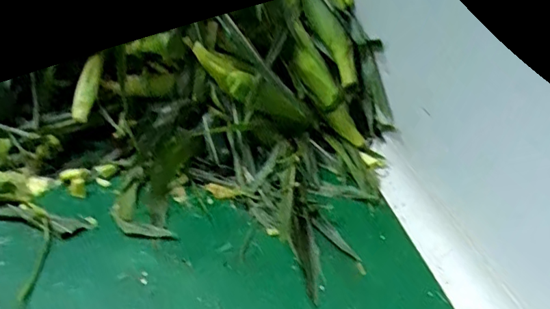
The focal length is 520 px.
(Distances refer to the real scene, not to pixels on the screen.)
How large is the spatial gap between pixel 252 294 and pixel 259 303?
21 millimetres

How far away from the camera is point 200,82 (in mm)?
1050

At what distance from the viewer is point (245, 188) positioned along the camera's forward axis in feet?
2.868

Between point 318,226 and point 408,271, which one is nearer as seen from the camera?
point 408,271

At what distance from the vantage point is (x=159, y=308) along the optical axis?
69.1 centimetres

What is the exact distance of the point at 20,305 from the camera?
0.720 metres

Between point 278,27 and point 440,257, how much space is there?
1.693 feet

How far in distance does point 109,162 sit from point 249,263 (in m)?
0.380

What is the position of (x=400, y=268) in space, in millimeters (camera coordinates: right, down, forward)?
(169, 153, 697)

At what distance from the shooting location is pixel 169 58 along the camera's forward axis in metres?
0.985

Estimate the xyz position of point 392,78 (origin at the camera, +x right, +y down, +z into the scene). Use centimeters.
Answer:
(19.8, -12.9, 87.4)

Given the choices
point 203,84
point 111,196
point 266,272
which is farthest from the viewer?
point 203,84

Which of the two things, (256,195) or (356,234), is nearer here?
(356,234)

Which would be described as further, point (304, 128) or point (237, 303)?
point (304, 128)

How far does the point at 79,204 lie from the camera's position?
0.956 m

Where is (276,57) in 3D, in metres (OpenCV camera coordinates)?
(0.003, -0.185, 0.984)

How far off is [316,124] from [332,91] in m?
0.075

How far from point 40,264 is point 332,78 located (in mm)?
588

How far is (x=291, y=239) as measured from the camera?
76.0cm

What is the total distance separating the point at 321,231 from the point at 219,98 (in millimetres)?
348

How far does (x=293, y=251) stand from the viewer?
750mm

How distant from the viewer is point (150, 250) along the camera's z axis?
816 mm

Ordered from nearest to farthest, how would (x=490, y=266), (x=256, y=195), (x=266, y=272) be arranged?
(x=490, y=266)
(x=266, y=272)
(x=256, y=195)
